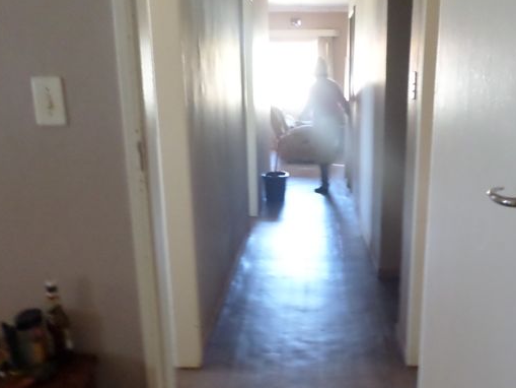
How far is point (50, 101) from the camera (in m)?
1.37
